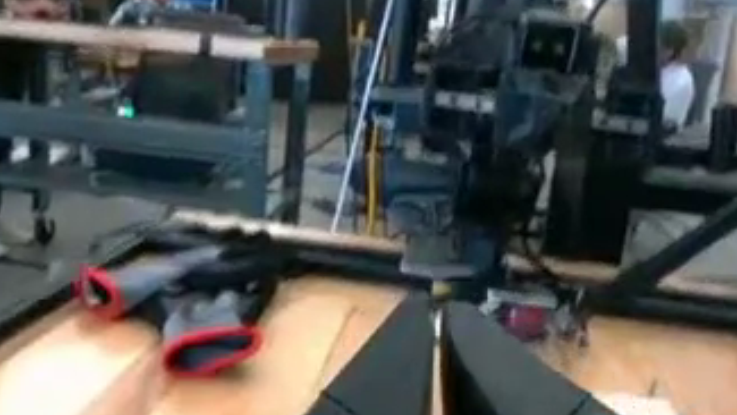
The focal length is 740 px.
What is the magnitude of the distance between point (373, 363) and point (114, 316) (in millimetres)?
564

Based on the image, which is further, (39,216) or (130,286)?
(39,216)

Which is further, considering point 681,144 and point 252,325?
point 681,144

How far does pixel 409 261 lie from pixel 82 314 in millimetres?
327

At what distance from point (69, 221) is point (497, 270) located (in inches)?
113.34

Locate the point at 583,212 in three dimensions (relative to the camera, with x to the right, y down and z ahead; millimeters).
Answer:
(330, 7, 1127)

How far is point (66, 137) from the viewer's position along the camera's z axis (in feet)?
8.615

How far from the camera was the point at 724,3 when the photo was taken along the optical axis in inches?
149.91

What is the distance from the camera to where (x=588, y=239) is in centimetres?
114.1

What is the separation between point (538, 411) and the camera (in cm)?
7.1

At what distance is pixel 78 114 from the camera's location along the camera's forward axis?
261.8 centimetres

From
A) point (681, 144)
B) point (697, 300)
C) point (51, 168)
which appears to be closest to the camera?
point (697, 300)

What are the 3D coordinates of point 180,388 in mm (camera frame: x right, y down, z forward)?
(-129, 124, 503)

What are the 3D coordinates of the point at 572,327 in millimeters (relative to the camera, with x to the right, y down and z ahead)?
(190, 112, 686)

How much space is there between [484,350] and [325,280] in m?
0.661

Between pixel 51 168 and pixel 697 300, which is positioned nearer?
pixel 697 300

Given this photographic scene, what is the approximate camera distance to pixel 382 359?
0.276ft

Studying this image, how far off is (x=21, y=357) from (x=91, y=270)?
0.453 feet

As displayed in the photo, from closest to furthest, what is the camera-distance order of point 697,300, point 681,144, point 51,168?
point 697,300 → point 681,144 → point 51,168

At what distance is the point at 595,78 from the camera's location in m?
0.631

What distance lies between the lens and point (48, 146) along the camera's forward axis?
111.48 inches

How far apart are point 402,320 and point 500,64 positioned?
0.528 metres

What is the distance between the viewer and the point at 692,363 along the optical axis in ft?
2.172
